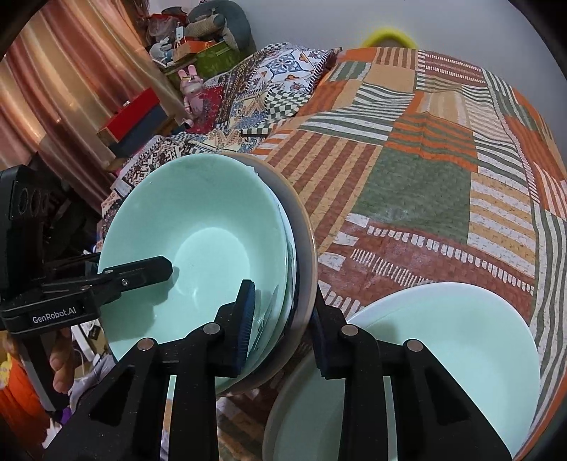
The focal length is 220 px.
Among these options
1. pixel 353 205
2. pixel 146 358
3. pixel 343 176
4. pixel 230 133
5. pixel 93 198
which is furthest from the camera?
pixel 93 198

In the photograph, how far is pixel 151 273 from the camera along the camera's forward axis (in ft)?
0.45

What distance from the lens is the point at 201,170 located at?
0.14m

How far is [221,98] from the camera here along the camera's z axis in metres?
0.64

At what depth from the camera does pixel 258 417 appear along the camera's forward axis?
4.61 inches

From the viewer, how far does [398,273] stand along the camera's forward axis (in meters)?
0.14

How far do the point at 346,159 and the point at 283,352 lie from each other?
20.9 cm

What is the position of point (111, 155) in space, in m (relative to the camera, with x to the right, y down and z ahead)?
(-1.089, -0.529, 1.060)

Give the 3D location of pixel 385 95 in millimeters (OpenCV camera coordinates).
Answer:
(229, -297, 354)

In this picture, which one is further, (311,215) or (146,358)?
(311,215)

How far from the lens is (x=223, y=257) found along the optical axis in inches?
5.90

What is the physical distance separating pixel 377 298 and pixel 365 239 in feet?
0.17

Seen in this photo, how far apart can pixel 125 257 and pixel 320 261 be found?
0.16 metres

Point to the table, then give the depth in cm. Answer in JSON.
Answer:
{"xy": [425, 177], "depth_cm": 17.8}

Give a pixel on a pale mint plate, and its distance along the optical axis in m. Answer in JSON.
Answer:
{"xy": [442, 354], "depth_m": 0.091}

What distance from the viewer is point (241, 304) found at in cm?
9.3

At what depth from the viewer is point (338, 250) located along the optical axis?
17.0 cm

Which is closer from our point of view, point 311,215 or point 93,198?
point 311,215

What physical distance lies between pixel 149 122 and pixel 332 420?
1.03m
